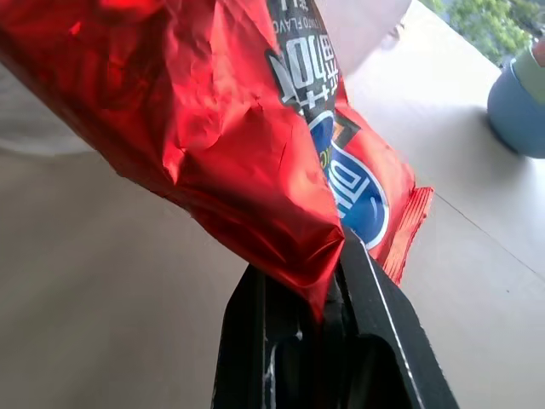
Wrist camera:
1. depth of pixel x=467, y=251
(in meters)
Maybe 0.250 m.
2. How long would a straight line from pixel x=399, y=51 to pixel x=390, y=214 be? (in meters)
Somewhere around 0.321 m.
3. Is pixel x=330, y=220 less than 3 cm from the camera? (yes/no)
no
